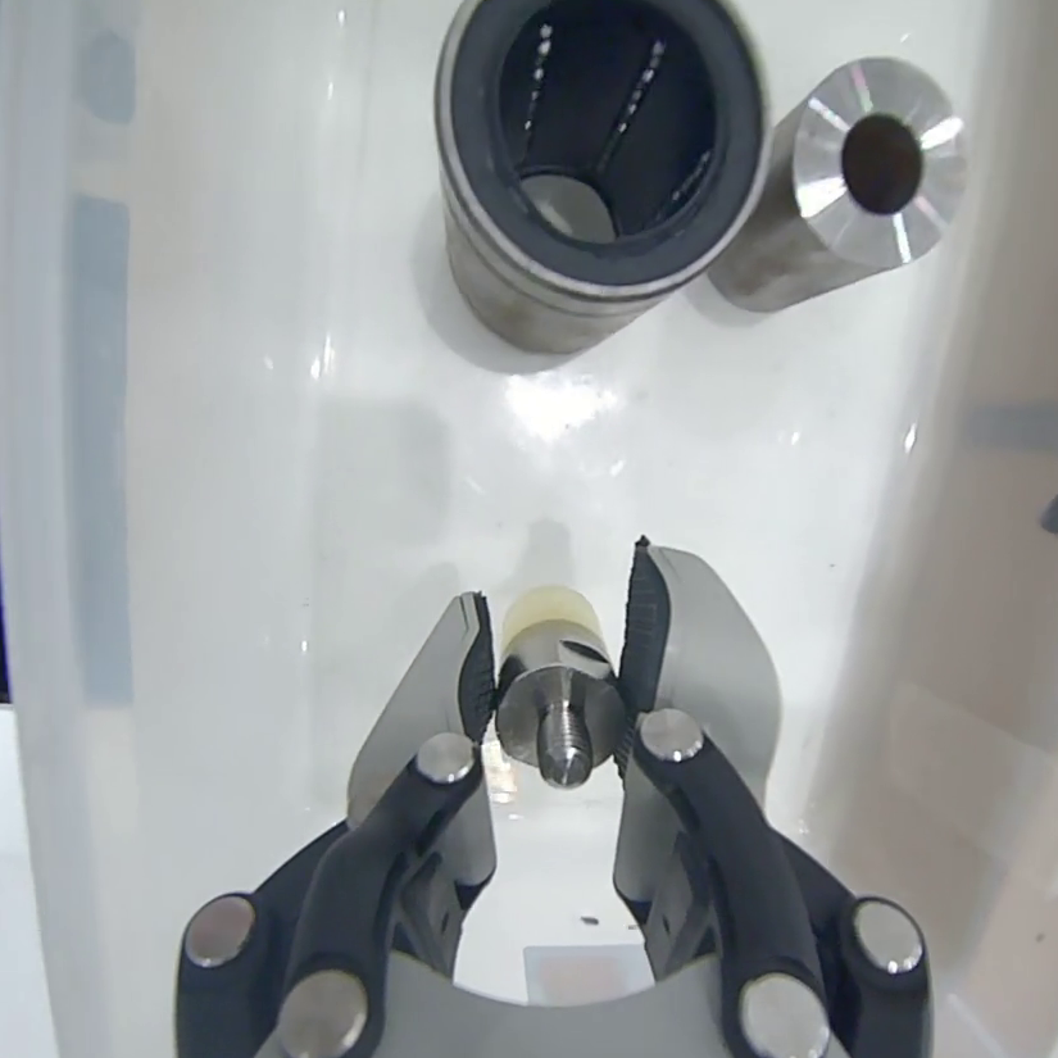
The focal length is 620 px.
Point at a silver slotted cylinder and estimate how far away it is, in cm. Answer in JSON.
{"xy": [599, 112], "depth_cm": 11.5}
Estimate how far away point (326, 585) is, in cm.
16.8
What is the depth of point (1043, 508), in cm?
14.2
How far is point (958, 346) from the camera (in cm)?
17.2
